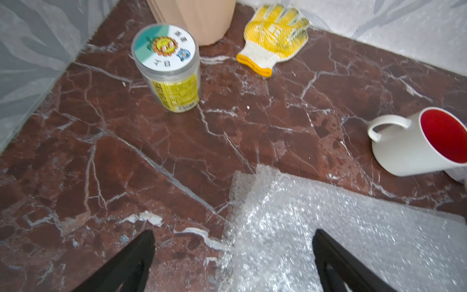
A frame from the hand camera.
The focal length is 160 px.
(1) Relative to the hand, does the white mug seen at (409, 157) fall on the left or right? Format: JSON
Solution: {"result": "right"}
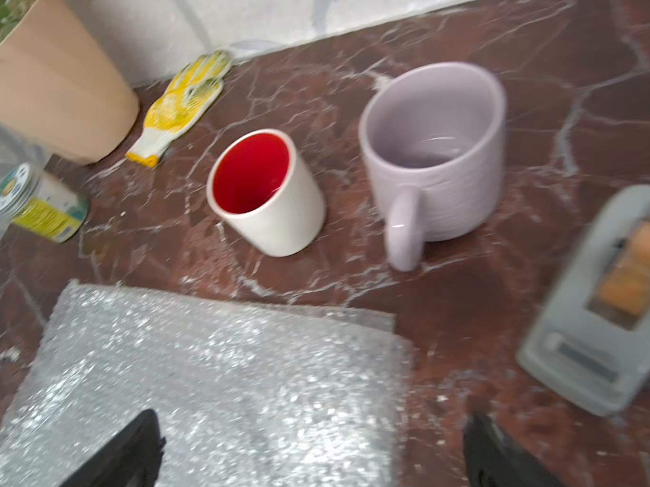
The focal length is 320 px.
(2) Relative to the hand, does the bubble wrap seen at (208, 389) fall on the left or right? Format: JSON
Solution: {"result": "left"}
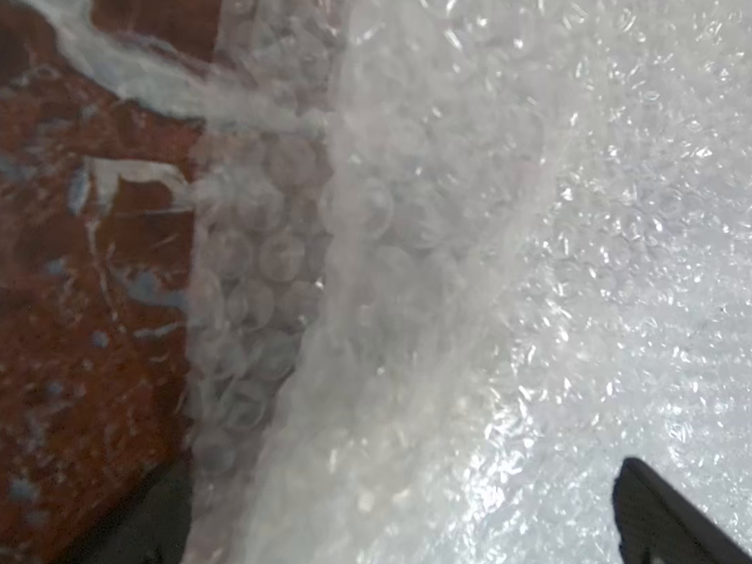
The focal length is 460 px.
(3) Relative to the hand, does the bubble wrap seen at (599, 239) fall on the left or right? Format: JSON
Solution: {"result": "right"}
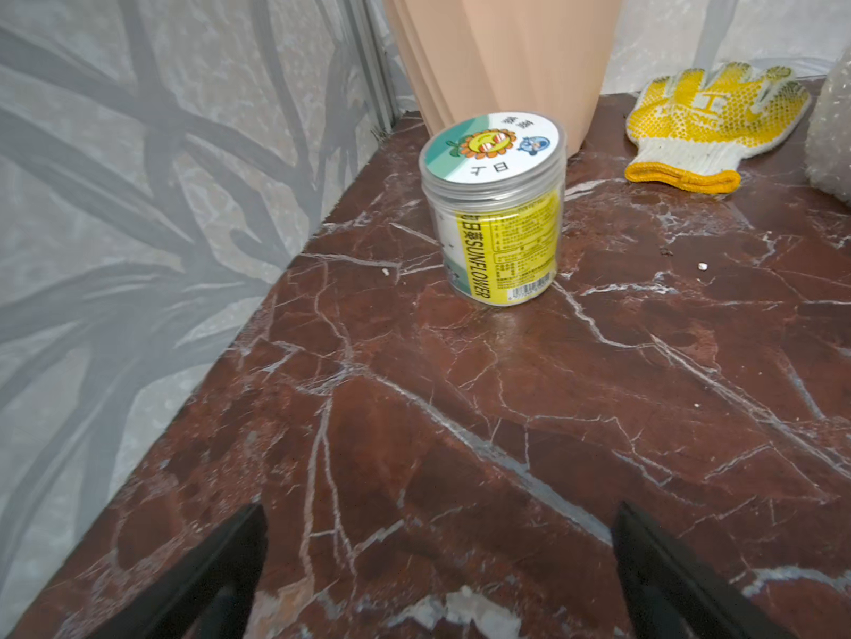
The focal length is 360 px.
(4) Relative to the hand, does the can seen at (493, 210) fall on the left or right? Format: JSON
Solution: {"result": "right"}
